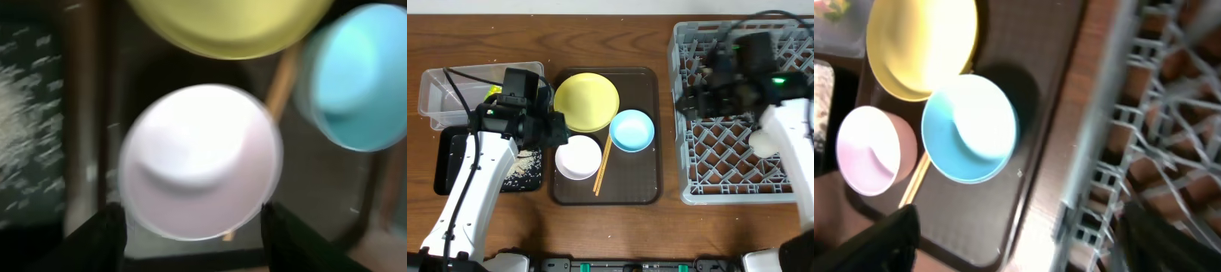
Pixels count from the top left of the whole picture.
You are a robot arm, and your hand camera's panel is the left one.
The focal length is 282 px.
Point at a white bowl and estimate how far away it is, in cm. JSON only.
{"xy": [198, 159], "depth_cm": 24.9}
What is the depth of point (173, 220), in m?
0.22
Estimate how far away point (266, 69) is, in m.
0.25
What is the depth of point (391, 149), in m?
0.30
